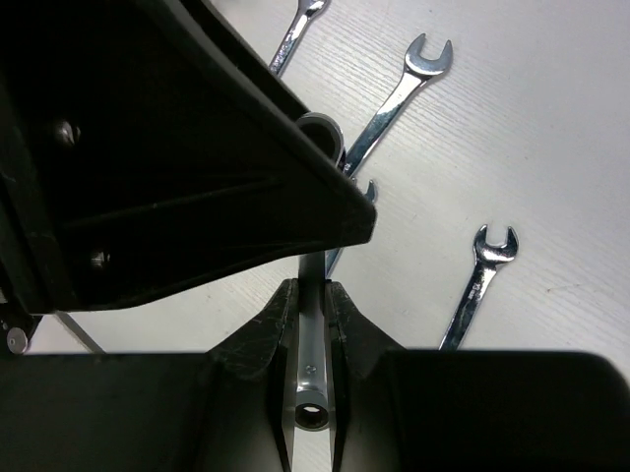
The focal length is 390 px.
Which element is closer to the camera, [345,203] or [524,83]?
[345,203]

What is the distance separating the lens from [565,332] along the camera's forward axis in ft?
0.836

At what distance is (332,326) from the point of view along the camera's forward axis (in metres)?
0.096

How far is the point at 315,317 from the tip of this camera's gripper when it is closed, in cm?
1.1

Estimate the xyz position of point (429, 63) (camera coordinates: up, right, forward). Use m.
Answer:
(0.124, 0.086, 0.280)

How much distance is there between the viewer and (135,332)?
1.218 feet

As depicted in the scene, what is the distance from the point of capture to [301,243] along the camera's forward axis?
0.355ft

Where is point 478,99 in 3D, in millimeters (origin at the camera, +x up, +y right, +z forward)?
(95, 118, 271)

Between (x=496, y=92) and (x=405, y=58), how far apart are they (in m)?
0.070

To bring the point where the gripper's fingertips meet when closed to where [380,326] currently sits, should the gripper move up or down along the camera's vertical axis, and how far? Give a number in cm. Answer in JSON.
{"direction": "down", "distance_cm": 5.0}

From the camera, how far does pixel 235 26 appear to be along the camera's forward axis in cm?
33.3

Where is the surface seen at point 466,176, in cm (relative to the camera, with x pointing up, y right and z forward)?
(4.1, 11.0, 27.4)

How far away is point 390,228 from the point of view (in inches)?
11.48

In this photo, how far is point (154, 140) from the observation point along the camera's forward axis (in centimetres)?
8.0

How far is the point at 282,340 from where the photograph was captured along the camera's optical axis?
0.087 meters

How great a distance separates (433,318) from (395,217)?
0.079 meters

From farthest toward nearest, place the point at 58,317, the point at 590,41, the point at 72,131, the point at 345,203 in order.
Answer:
the point at 58,317
the point at 590,41
the point at 345,203
the point at 72,131

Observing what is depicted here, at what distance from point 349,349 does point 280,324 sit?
2.3 centimetres

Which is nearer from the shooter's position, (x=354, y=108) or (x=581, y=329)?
(x=581, y=329)

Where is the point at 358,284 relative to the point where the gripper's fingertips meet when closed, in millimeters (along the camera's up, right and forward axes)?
(-18, 36, 151)

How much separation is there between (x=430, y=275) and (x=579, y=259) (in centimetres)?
9.5

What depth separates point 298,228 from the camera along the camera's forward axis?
0.105 metres

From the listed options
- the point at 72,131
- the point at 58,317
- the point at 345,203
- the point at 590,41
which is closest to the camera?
the point at 72,131

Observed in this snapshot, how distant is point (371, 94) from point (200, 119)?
0.240m

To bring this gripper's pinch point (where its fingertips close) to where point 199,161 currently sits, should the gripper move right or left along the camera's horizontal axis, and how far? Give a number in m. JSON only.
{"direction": "left", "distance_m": 0.025}

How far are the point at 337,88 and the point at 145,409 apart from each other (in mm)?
304

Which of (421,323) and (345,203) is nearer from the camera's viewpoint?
(345,203)
